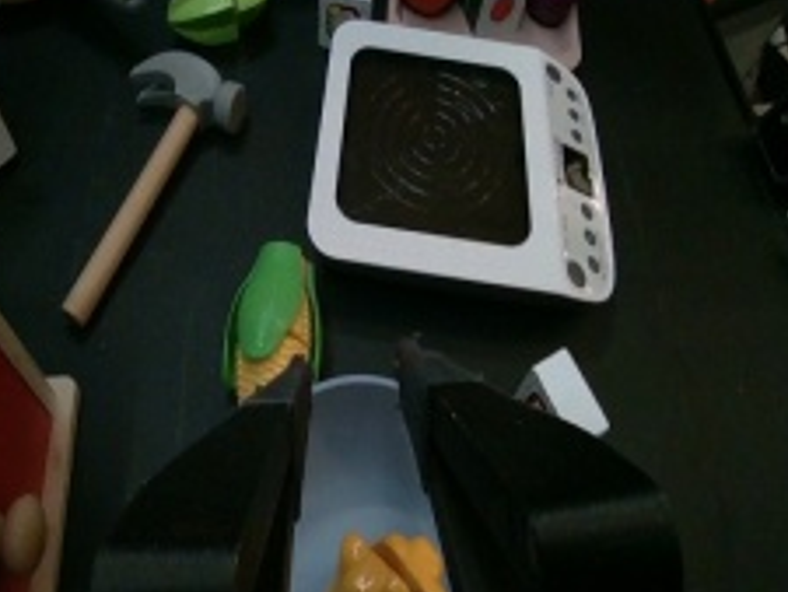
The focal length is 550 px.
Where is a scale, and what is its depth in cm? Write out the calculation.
Pixel: (464, 159)
Edges: (321, 138), (599, 179)
Span in the image = sqrt((599 - 321)**2 + (179 - 138)**2) = 281 px
True span ~ 15.8 cm
Distance = focal length * true span / span in the image = 550 * 15.8 / 281 = 30.9 cm
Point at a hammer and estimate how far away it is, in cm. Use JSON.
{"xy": [148, 169], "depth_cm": 32.4}
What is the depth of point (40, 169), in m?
0.340
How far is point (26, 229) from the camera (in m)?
0.323
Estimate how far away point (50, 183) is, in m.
0.337
